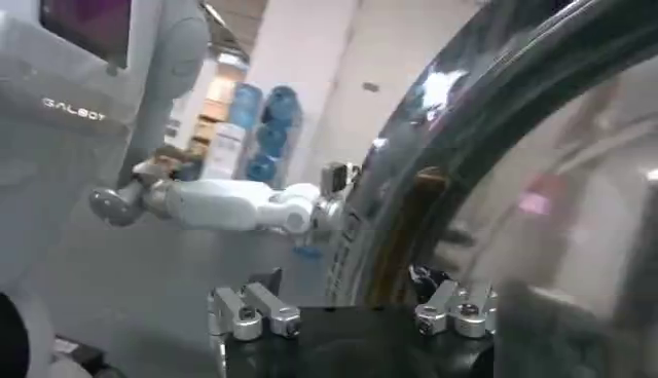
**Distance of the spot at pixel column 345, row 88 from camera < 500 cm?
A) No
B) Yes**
B)

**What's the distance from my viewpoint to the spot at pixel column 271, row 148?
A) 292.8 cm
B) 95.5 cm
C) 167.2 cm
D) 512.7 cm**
A)

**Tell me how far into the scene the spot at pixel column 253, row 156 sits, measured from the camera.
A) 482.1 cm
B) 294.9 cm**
B)

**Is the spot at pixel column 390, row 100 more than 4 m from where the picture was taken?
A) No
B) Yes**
A)

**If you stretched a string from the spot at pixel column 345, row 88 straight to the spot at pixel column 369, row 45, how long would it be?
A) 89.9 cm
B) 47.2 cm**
B)

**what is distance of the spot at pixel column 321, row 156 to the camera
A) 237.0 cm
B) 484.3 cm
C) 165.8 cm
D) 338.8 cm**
D)

